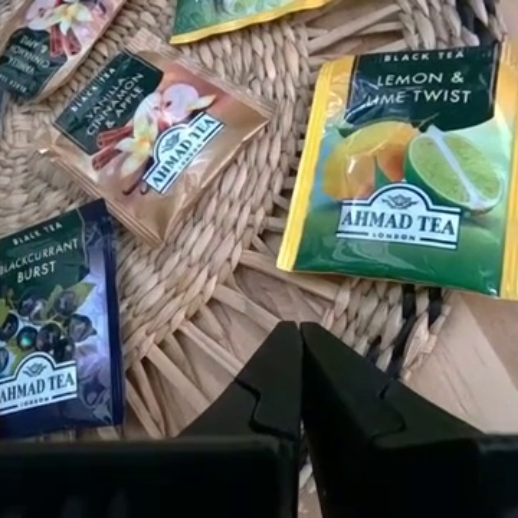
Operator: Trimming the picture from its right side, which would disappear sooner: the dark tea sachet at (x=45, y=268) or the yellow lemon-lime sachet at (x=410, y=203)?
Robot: The yellow lemon-lime sachet
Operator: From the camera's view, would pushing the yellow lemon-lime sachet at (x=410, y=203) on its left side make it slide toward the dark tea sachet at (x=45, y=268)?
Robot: No
